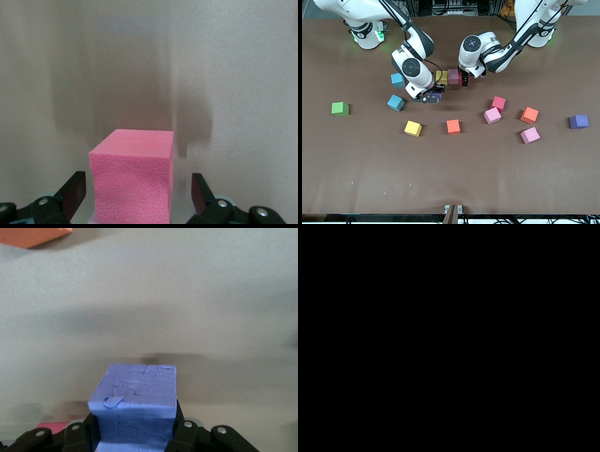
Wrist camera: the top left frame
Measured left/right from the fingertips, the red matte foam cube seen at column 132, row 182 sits 2 millimeters to the left.
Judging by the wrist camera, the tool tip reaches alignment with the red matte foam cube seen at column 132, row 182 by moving up.
